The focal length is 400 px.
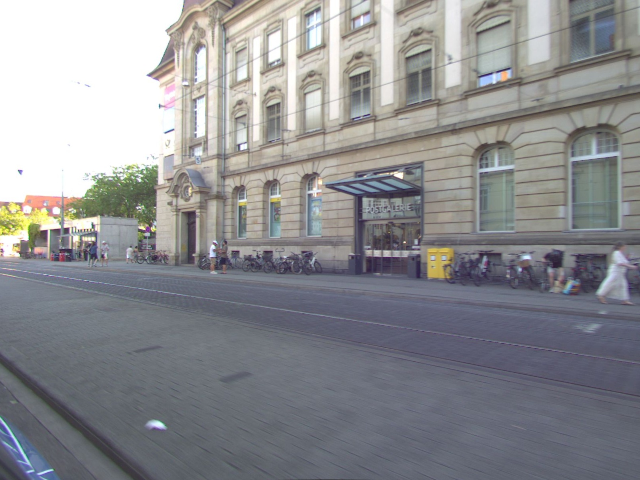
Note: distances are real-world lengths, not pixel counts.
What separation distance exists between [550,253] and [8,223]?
310 ft

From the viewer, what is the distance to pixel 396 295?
37.2ft

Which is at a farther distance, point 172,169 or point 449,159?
point 172,169

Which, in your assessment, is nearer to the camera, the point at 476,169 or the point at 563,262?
the point at 563,262

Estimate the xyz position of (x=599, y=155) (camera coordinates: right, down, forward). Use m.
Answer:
(9.76, -2.88, 13.72)

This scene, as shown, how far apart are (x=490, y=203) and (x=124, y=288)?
14.9m

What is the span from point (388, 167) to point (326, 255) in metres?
5.55

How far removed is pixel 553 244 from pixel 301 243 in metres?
12.8

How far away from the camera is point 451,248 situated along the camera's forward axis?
1653cm

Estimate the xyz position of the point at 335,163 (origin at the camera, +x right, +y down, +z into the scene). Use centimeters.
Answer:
(80, -396, 2131)

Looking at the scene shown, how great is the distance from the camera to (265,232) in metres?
25.4

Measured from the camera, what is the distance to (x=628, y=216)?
12779 mm

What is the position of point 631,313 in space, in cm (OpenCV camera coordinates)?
(621, 141, 781)

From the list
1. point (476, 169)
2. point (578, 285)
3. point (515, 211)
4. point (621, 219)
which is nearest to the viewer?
point (578, 285)

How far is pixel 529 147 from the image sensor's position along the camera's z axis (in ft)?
48.6

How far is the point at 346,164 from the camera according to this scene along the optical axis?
20784mm

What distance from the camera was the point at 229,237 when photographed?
27.6 m

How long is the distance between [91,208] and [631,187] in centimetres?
5985

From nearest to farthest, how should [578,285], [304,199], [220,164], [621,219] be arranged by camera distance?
[578,285]
[621,219]
[304,199]
[220,164]

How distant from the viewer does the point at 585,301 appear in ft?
33.2

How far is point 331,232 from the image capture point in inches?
844

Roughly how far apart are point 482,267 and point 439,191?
4408 mm
